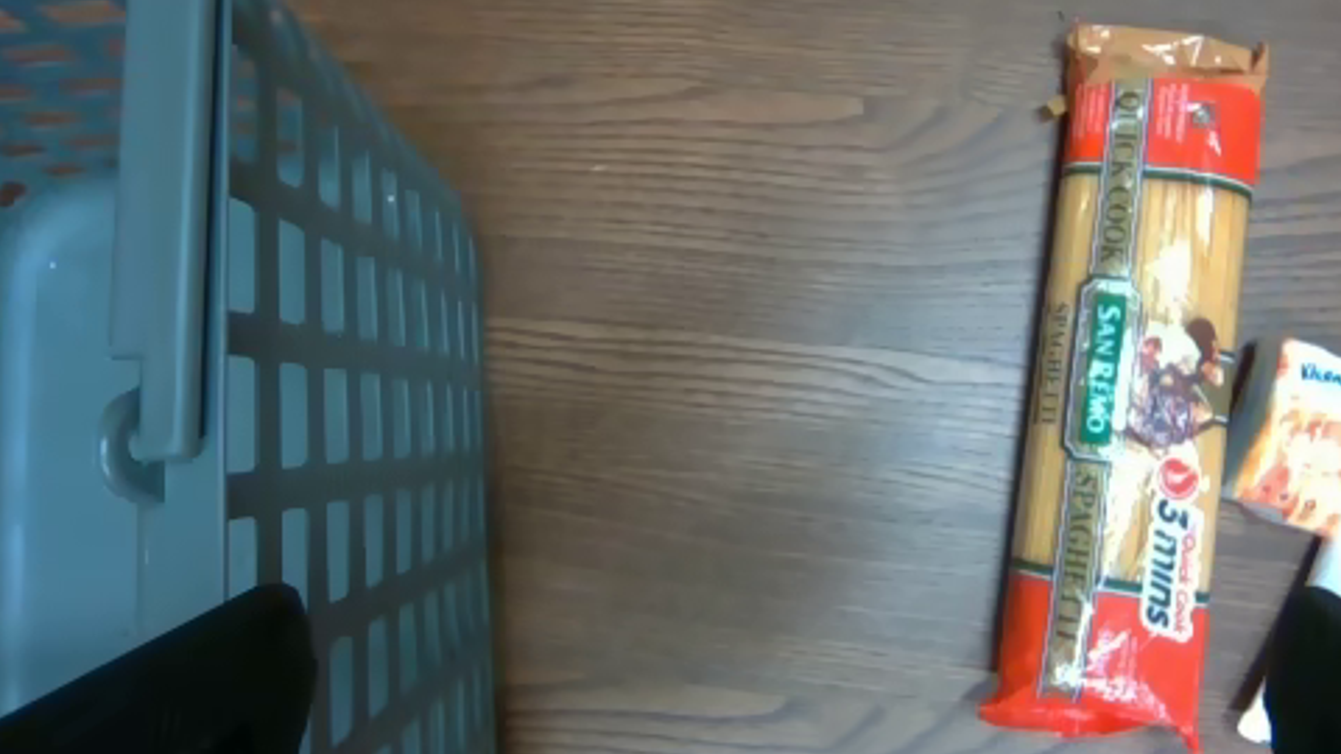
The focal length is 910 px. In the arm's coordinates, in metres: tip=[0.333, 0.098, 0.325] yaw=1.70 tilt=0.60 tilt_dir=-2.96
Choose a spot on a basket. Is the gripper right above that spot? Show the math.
Basket: pixel (180, 322)
Going straight down, the gripper lands at: (799, 487)
Offset right in the picture ≈ -0.106 m
Offset up in the picture ≈ 0.041 m
Picture right, in the arm's axes = (cos(yaw), sin(yaw)) = (cos(1.70), sin(1.70)) = (-0.129, 0.992)
Picture up, in the arm's axes = (-sin(yaw), cos(yaw)) = (-0.992, -0.129)
Move = offset right · picture right + offset up · picture up = -0.106 · (-0.129, 0.992) + 0.041 · (-0.992, -0.129) = (-0.027, -0.110) m
New position = tip + move = (0.333, 0.098) + (-0.027, -0.110) = (0.306, -0.012) m
Length of the move = √((-0.027)² + (-0.110)²) = 0.113 m
Lined up (within 0.02 m)? 0.113 ≥ 0.02, so no
